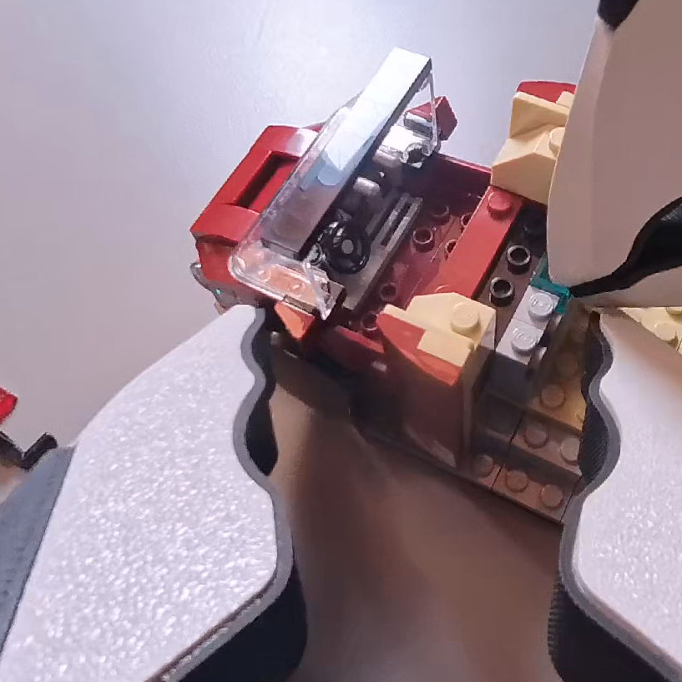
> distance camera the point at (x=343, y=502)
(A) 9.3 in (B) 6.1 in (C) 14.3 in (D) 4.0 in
B
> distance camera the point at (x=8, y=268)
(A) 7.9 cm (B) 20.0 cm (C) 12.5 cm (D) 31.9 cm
B
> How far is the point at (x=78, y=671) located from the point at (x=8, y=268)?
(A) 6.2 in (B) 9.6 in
A
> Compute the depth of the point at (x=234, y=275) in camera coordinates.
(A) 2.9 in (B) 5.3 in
B
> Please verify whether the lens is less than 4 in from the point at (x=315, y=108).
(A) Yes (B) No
B
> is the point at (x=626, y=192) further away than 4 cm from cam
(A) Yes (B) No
A
